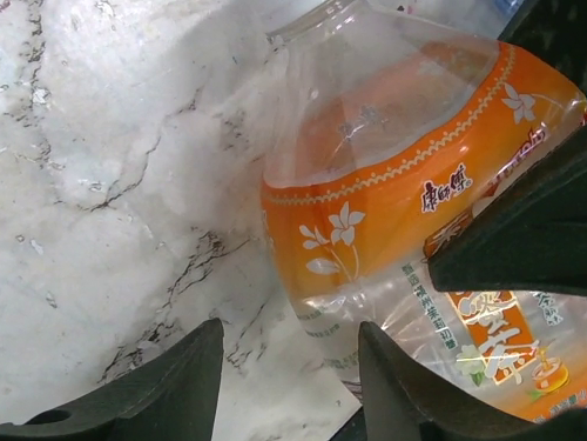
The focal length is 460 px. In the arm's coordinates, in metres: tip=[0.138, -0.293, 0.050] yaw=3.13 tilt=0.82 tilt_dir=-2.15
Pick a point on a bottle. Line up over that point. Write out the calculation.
Bottle: at (412, 118)
Going straight down, the gripper lands at: (243, 303)
Gap right in the picture ≈ 0.022 m
Gap up in the picture ≈ 0.064 m
Picture right, in the arm's axes = (cos(yaw), sin(yaw)) = (cos(3.13), sin(3.13)) = (-1.000, 0.012)
Picture up, in the arm's axes = (-sin(yaw), cos(yaw)) = (-0.012, -1.000)
Move = gap right * picture right + gap up * picture up = 0.022 * (-1.000, 0.012) + 0.064 * (-0.012, -1.000) = (-0.023, -0.064) m
New position = tip + move = (0.138, -0.293) + (-0.023, -0.064) = (0.115, -0.357) m
Distance to move = sqrt((-0.023)^2 + (-0.064)^2) = 0.068 m
Lined up before the move (within 0.02 m)? 0.068 >= 0.02, so no
